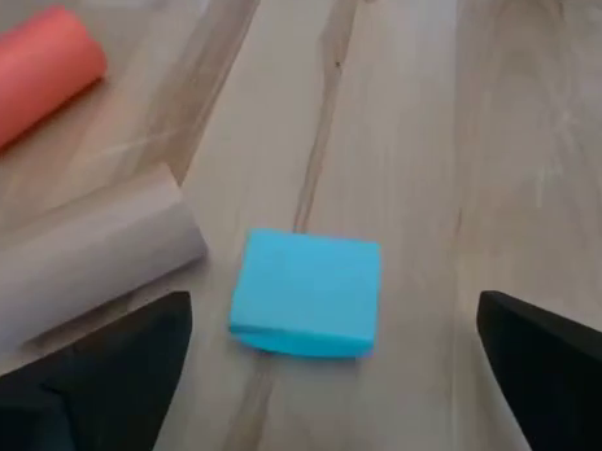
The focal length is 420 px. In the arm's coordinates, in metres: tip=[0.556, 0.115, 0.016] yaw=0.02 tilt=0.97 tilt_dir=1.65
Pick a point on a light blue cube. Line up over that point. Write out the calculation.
Light blue cube: at (306, 292)
Where the gripper would land: (337, 307)
Gap right in the image ≈ -0.008 m
Gap up in the image ≈ 0.002 m
Image right, in the arm's axes = (cos(yaw), sin(yaw)) = (cos(0.02), sin(0.02)) = (1.000, 0.020)
Image up, in the arm's axes = (-sin(yaw), cos(yaw)) = (-0.020, 1.000)
Move = gap right × image right + gap up × image up = -0.008 × (1.000, 0.020) + 0.002 × (-0.020, 1.000) = (-0.008, 0.002) m
Target = tip + move = (0.556, 0.115) + (-0.008, 0.002) = (0.548, 0.117) m
Distance to move = √((-0.008)² + 0.002²) = 0.008 m
Lined up to begin with (within 0.02 m)? 0.008 < 0.02, so yes
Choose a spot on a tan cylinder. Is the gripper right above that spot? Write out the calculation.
Tan cylinder: at (73, 271)
Where the gripper would land: (337, 307)
Gap right in the image ≈ -0.066 m
Gap up in the image ≈ 0.005 m
Image right, in the arm's axes = (cos(yaw), sin(yaw)) = (cos(0.02), sin(0.02)) = (1.000, 0.020)
Image up, in the arm's axes = (-sin(yaw), cos(yaw)) = (-0.020, 1.000)
Move = gap right × image right + gap up × image up = -0.066 × (1.000, 0.020) + 0.005 × (-0.020, 1.000) = (-0.066, 0.004) m
Target = tip + move = (0.556, 0.115) + (-0.066, 0.004) = (0.490, 0.119) m
Distance to move = √((-0.066)² + 0.004²) = 0.066 m
Lined up (within 0.02 m)? 0.066 ≥ 0.02, so no
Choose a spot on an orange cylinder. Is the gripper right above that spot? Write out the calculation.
Orange cylinder: at (8, 78)
Where the gripper would land: (337, 307)
Gap right in the image ≈ -0.111 m
Gap up in the image ≈ 0.082 m
Image right, in the arm's axes = (cos(yaw), sin(yaw)) = (cos(0.02), sin(0.02)) = (1.000, 0.020)
Image up, in the arm's axes = (-sin(yaw), cos(yaw)) = (-0.020, 1.000)
Move = gap right × image right + gap up × image up = -0.111 × (1.000, 0.020) + 0.082 × (-0.020, 1.000) = (-0.113, 0.080) m
Target = tip + move = (0.556, 0.115) + (-0.113, 0.080) = (0.443, 0.195) m
Distance to move = √((-0.113)² + 0.080²) = 0.138 m
Lined up (within 0.02 m)? 0.138 ≥ 0.02, so no
